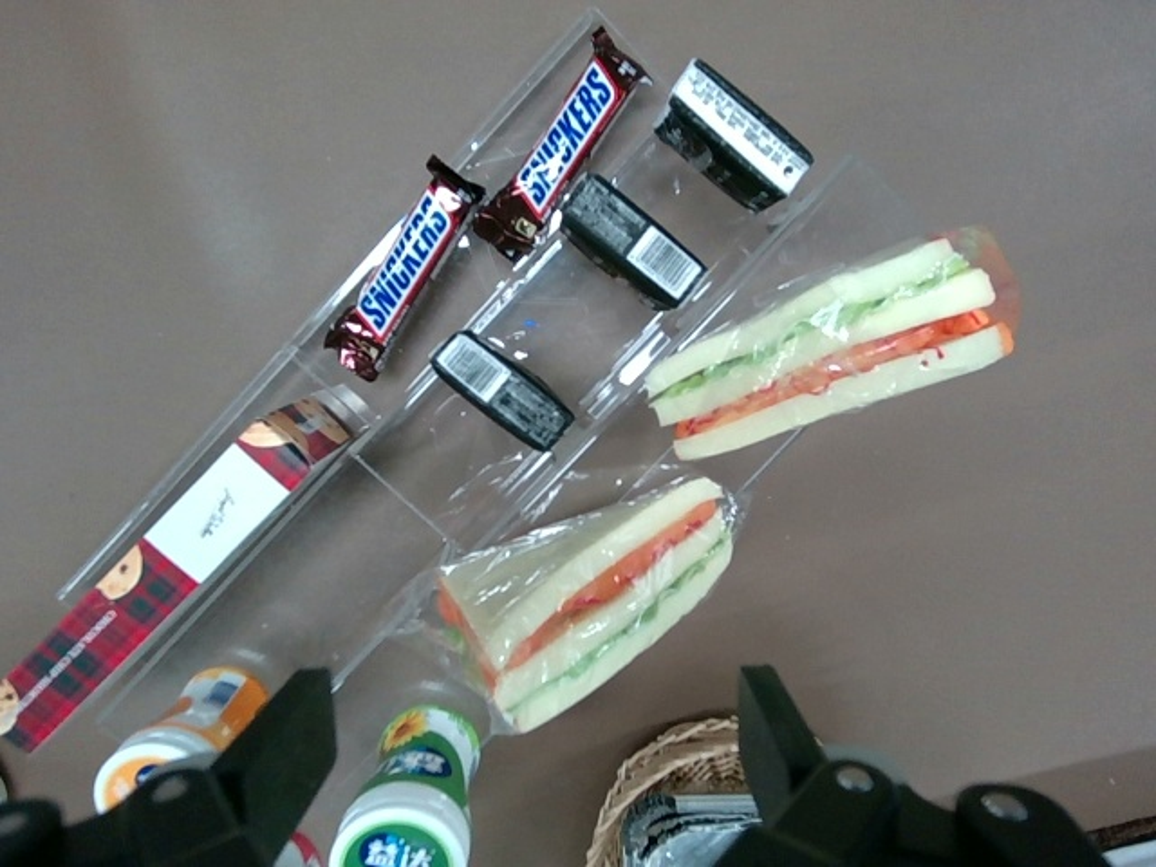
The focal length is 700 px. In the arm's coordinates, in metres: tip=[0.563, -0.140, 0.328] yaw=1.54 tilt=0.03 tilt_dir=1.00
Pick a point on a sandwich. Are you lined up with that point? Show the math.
Sandwich: at (551, 609)
Spot straight below the gripper: (563, 443)
Offset right in the picture: about -0.001 m
Offset up in the picture: about -0.025 m
Picture right, in the arm's axes = (cos(yaw), sin(yaw)) = (cos(1.54), sin(1.54)) = (0.031, 1.000)
Picture up, in the arm's axes = (-sin(yaw), cos(yaw)) = (-1.000, 0.031)
Move = offset right * picture right + offset up * picture up = -0.001 * (0.031, 1.000) + (-0.025) * (-1.000, 0.031) = (0.025, -0.002) m
Target = tip + move = (0.563, -0.140) + (0.025, -0.002) = (0.588, -0.142) m
Distance to move = sqrt(0.025^2 + (-0.002)^2) = 0.025 m
Lined up (within 0.02 m)? 0.025 >= 0.02, so no
